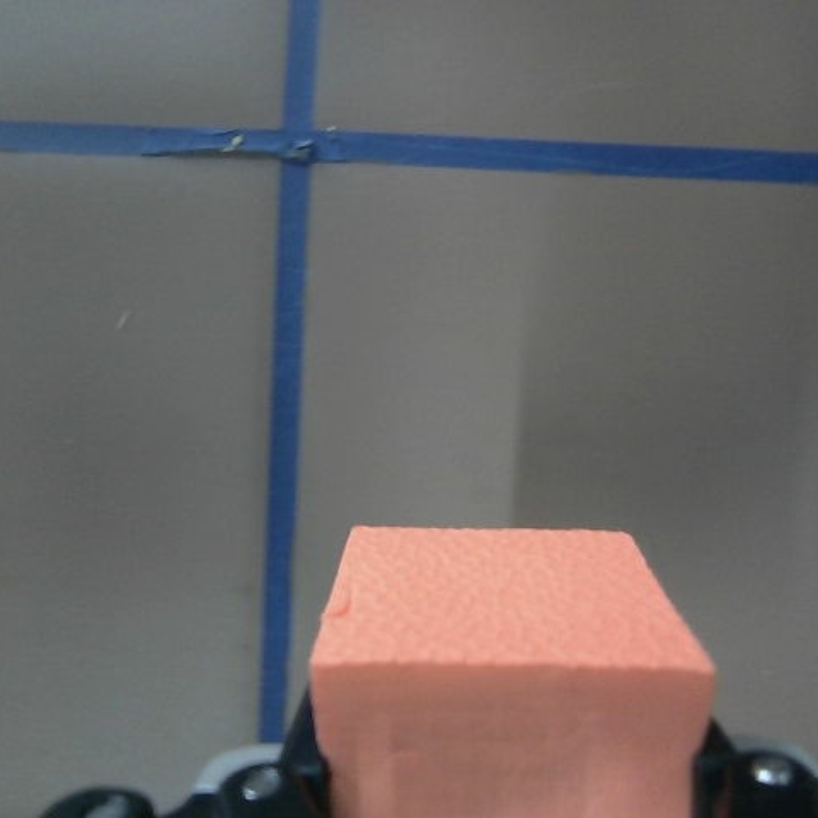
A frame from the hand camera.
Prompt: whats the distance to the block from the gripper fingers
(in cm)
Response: 5.1 cm

